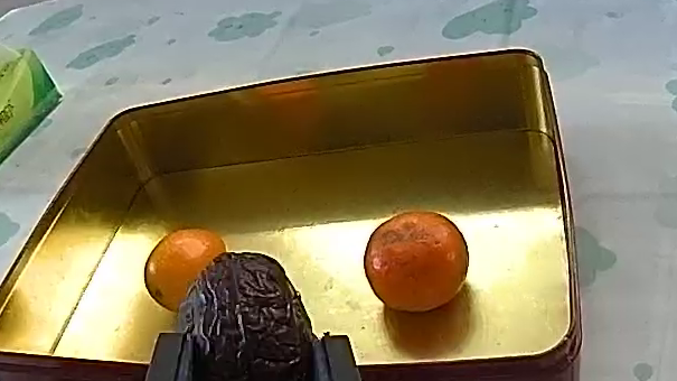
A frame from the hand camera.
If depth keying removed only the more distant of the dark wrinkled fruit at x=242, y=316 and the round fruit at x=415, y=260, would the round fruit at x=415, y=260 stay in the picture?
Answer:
No.
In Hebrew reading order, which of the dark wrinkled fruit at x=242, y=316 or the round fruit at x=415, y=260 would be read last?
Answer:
The dark wrinkled fruit.
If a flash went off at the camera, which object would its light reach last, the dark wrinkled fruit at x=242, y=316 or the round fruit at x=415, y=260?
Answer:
The round fruit.
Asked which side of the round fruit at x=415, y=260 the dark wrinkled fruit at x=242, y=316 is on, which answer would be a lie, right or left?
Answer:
Right.
